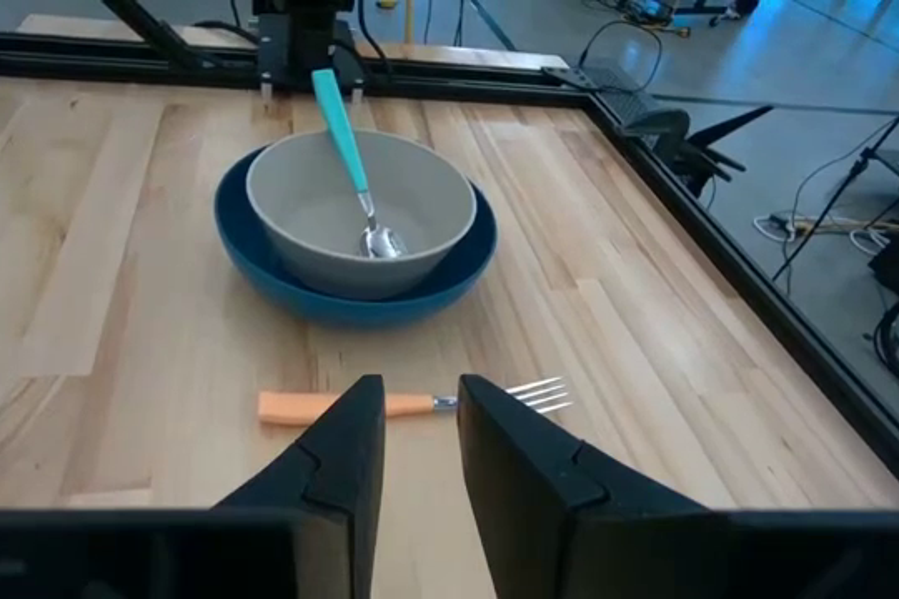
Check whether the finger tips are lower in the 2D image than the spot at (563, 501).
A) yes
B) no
B) no
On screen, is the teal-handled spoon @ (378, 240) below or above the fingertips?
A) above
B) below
A) above
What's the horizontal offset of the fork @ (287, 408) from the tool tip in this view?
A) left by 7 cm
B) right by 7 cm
A) left by 7 cm
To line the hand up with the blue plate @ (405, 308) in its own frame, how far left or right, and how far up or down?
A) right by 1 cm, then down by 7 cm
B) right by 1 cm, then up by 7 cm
A) right by 1 cm, then down by 7 cm
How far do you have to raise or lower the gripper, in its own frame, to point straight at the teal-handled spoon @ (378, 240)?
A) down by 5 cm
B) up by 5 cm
A) down by 5 cm
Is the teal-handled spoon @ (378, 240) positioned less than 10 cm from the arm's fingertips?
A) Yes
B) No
B) No
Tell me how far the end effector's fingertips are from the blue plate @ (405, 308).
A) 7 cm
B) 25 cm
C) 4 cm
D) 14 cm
B) 25 cm
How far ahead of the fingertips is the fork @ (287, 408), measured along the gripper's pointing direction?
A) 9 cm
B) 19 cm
B) 19 cm
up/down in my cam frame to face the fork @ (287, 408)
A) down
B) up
A) down
